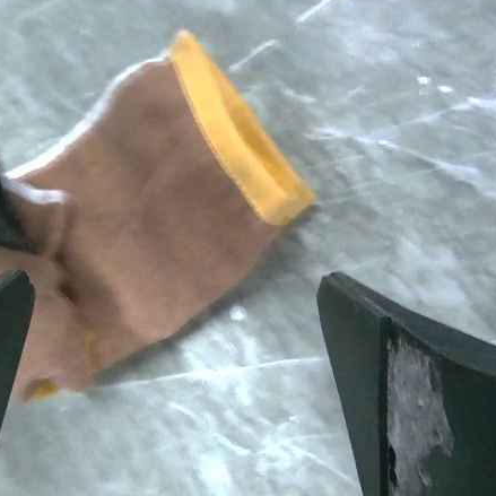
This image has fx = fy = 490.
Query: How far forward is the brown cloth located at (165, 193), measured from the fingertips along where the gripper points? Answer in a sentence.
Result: The axial distance from the jaws to the brown cloth located at (165, 193) is 8.7 cm.
